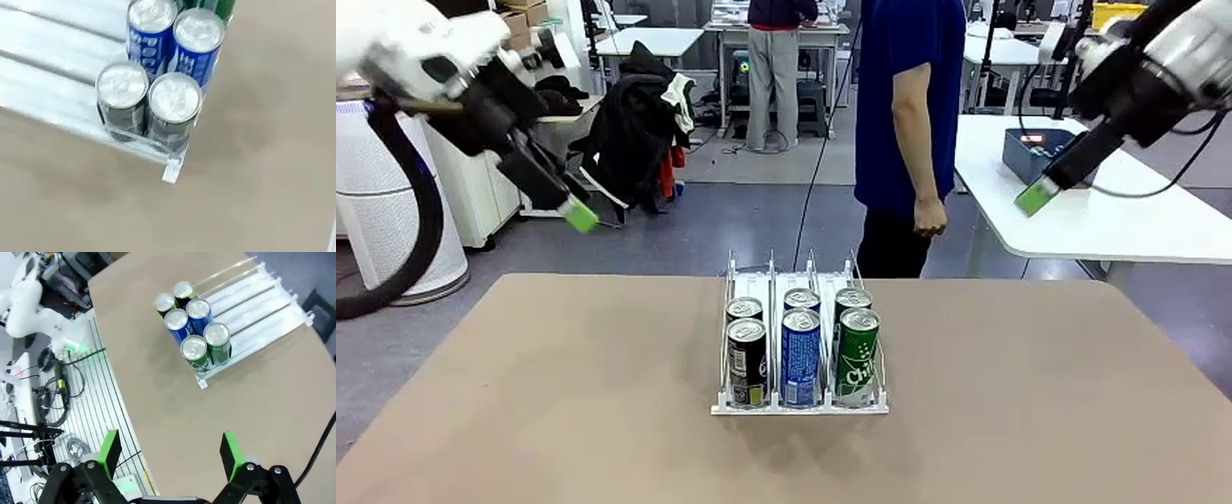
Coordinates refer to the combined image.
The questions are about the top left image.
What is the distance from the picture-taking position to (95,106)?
1.652ft

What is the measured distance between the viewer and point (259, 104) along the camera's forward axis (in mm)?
529

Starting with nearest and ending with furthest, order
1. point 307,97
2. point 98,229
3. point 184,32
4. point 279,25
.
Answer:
point 184,32 < point 98,229 < point 307,97 < point 279,25

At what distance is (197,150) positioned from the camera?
50.0cm

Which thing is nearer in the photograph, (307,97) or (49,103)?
(49,103)

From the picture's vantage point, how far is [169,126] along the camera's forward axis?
39.2cm

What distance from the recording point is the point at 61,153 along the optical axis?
48.5 cm

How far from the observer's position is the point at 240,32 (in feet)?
1.859

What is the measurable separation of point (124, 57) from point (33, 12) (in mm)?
161

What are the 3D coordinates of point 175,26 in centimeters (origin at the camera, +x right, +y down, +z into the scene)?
(0.8, -10.0, 39.1)

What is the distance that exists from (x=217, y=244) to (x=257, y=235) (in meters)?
0.053

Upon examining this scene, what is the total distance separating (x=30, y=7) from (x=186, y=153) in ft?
1.040

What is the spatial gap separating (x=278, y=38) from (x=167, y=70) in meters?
0.200

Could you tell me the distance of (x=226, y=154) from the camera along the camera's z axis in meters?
0.501

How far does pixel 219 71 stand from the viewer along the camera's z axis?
541 millimetres

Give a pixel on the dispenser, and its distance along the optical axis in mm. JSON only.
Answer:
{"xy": [31, 11], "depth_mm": 550}

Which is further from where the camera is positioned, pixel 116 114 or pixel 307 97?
pixel 307 97

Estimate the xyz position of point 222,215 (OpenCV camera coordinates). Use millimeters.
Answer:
(67, 109, 473)
